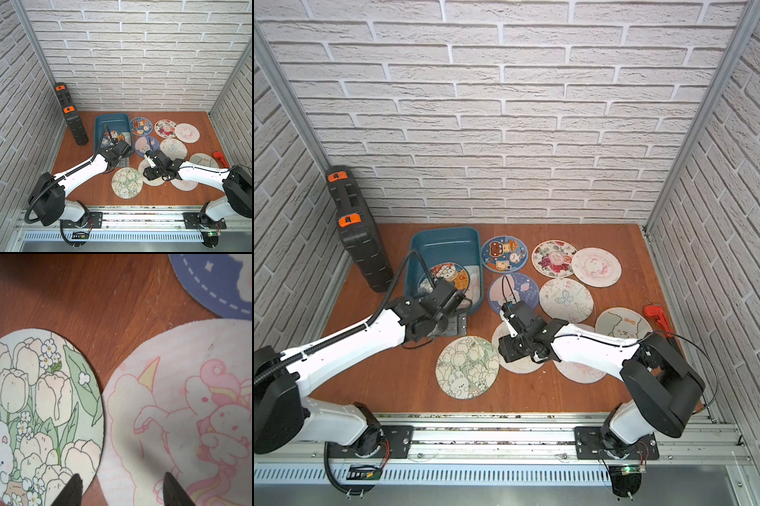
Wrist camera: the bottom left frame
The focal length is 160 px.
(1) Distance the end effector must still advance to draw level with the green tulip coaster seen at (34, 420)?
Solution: The green tulip coaster seen at (34, 420) lies ahead of the gripper tips, along the gripper axis, by 7 cm.
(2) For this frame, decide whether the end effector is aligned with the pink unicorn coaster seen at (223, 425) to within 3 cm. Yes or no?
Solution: no
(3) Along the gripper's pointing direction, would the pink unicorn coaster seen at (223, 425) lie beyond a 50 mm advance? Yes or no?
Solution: no
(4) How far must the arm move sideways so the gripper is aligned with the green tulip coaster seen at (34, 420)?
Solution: With respect to the gripper tips, the lateral displacement of the green tulip coaster seen at (34, 420) is 9 cm left.
